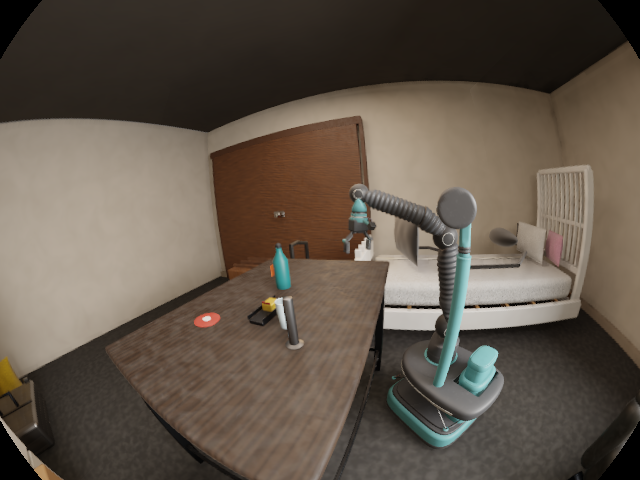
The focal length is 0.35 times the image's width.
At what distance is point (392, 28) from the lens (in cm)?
112.4

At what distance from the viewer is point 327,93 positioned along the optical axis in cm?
243.5

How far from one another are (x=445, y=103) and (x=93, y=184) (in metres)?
4.267

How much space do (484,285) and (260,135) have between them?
10.556 ft

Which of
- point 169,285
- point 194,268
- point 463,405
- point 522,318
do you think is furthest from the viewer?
point 194,268

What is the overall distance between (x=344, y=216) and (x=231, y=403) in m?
2.394

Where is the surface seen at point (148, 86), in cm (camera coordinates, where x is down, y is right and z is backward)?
(-154.6, -172.7, -136.1)

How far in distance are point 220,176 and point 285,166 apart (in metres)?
1.212

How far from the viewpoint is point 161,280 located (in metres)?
2.562

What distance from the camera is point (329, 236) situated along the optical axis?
2736 mm

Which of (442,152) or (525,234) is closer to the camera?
(525,234)

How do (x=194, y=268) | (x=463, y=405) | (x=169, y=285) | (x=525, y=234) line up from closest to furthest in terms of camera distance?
(x=463, y=405) < (x=525, y=234) < (x=169, y=285) < (x=194, y=268)

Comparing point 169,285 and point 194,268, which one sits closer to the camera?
point 169,285

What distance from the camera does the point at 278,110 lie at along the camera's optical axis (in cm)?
271.9

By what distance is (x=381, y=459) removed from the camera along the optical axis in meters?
0.674

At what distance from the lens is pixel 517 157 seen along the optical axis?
5.784 feet

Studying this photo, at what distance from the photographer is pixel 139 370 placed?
394 mm

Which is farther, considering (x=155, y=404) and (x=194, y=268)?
(x=194, y=268)

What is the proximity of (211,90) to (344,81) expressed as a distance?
1.547 metres

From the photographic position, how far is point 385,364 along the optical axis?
1.407 m

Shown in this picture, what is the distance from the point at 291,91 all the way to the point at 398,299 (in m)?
2.600

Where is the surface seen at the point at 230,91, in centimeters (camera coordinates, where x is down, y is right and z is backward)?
(-173.7, -104.7, -203.7)

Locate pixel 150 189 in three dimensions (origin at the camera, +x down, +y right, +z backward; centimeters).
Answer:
(-69.8, -234.3, -237.9)
